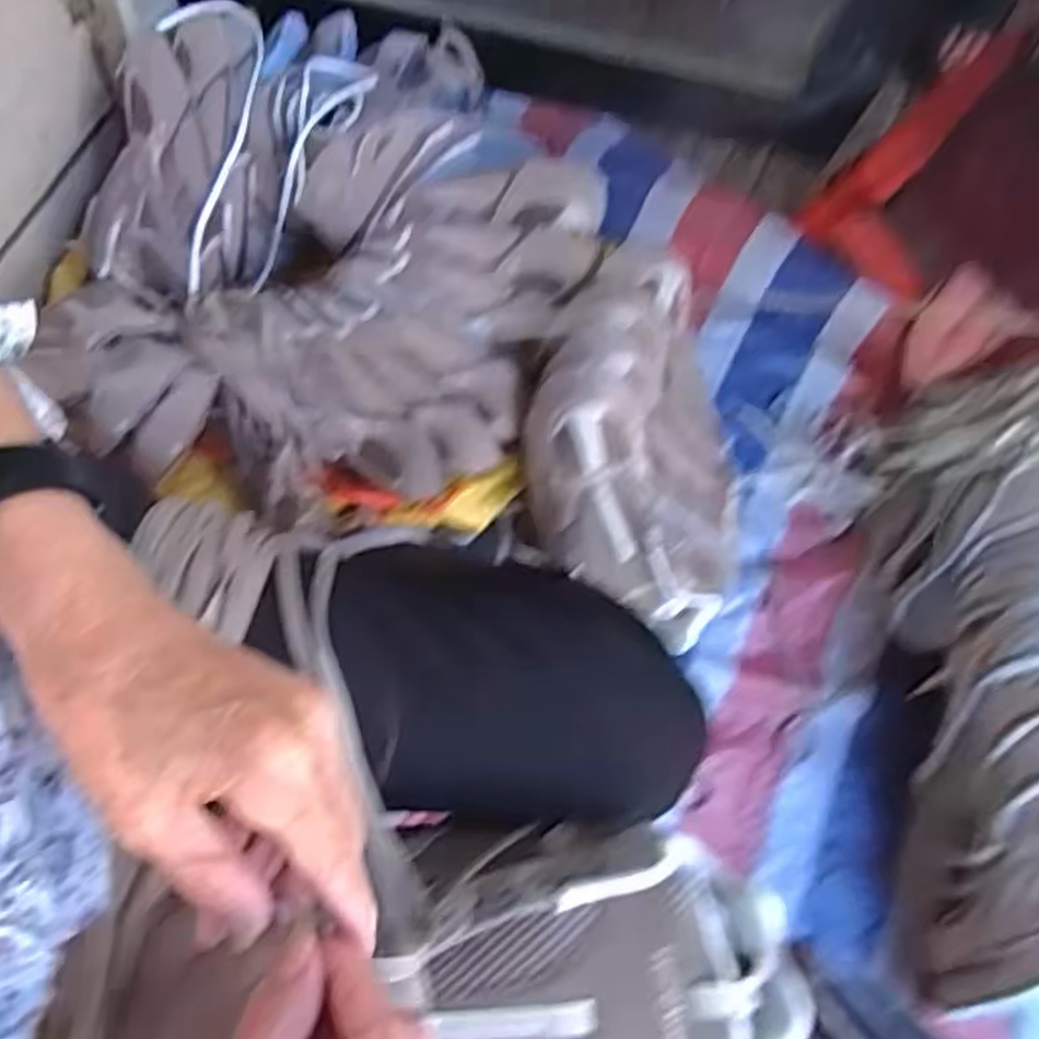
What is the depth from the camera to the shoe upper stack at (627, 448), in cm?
75.3
